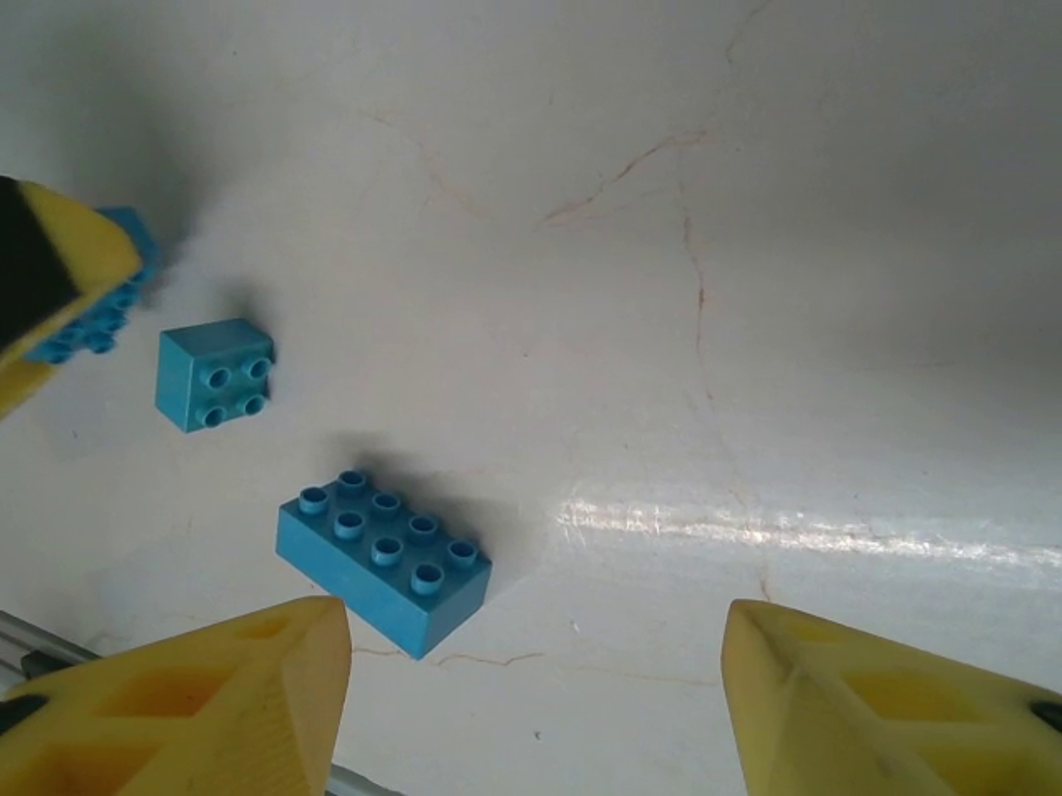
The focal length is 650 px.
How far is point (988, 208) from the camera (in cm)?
11.7
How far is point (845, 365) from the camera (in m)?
0.14
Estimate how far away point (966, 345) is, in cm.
12.4
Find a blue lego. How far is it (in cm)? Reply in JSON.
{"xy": [410, 579], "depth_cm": 18.6}
